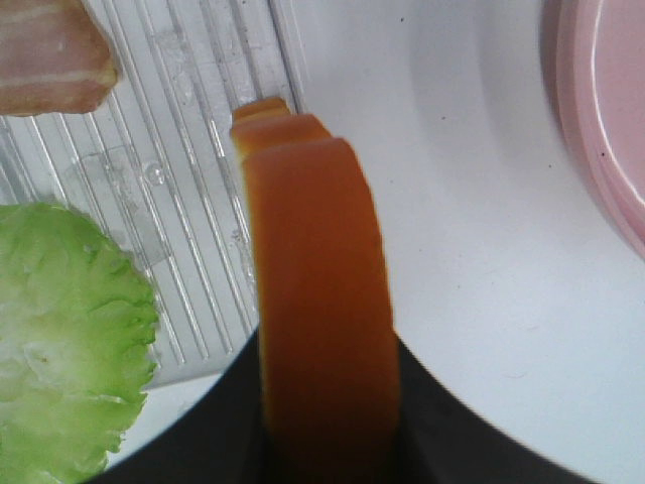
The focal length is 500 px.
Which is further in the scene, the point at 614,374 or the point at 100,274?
the point at 614,374

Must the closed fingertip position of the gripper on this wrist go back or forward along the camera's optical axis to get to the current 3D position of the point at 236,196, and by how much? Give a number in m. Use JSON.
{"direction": "forward", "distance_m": 0.082}

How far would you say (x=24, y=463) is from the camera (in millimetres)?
174

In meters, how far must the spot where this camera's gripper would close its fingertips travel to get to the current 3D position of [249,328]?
0.104

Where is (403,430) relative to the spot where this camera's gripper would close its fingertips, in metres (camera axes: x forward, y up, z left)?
(-0.049, 0.001, -0.012)

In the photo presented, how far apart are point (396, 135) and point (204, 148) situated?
7.6cm

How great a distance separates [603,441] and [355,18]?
0.219m

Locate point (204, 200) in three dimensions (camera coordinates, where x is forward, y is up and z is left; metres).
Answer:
(0.203, 0.008, 0.048)

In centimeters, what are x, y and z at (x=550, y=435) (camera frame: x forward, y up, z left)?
(23.3, -10.0, -10.7)

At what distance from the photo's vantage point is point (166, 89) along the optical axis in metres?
0.191

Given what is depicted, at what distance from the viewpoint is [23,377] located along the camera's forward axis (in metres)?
0.181

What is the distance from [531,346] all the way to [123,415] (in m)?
0.175

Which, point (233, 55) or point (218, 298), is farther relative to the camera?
point (218, 298)

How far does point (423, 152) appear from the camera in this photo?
7.81 inches

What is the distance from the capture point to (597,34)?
0.575 ft

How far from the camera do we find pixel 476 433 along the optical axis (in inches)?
2.78

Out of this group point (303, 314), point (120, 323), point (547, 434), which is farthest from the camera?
point (547, 434)

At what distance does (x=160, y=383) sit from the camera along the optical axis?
0.741 ft

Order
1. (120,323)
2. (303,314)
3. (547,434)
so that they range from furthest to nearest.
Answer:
(547,434) → (120,323) → (303,314)

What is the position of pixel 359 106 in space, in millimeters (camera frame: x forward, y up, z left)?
(194, 44, -15)

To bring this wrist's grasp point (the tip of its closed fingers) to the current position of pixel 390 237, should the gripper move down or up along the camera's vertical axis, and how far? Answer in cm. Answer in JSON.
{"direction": "up", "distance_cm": 2.4}

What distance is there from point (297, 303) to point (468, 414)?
0.032 meters

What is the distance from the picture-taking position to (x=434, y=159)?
19.9cm

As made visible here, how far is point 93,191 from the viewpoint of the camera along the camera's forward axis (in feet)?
0.664

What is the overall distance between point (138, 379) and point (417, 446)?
172mm

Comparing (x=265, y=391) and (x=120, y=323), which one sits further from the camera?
(x=120, y=323)

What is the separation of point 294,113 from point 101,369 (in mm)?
129
